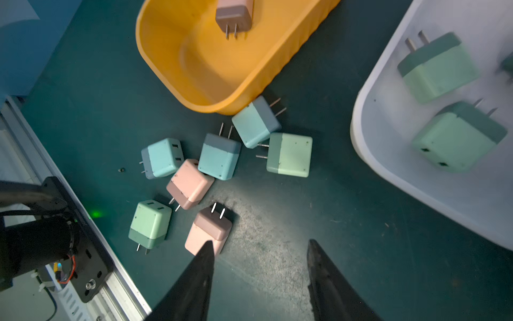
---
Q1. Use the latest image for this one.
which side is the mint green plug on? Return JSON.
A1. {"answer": "right"}

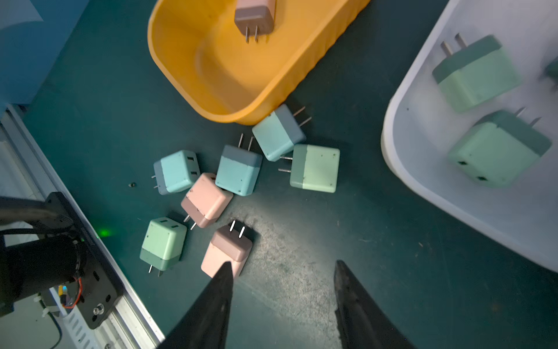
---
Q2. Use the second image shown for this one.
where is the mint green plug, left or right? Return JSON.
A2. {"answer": "right"}

